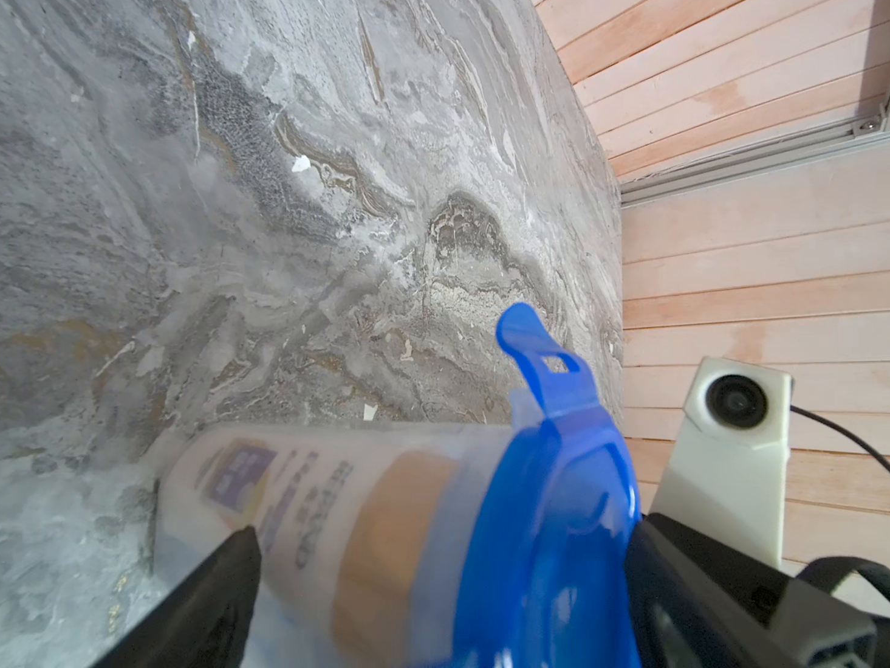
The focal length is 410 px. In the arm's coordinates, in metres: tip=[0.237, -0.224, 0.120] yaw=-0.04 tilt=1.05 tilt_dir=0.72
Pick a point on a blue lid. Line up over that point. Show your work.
Blue lid: pixel (544, 588)
Where the gripper would land: (217, 478)
Offset right in the picture ~ -0.004 m
Offset up in the picture ~ -0.001 m
Picture right, in the arm's axes = (cos(yaw), sin(yaw)) = (cos(-0.04), sin(-0.04)) = (0.999, -0.040)
Picture up, in the arm's axes = (-sin(yaw), cos(yaw)) = (0.040, 0.999)
Move = offset right * picture right + offset up * picture up = -0.004 * (0.999, -0.040) + (-0.001) * (0.040, 0.999) = (-0.004, -0.001) m
Target = tip + move = (0.237, -0.224) + (-0.004, -0.001) = (0.233, -0.225) m
Length of the move = sqrt((-0.004)**2 + (-0.001)**2) = 0.004 m
Lined up before moving (within 0.02 m)? 0.004 < 0.02, so yes
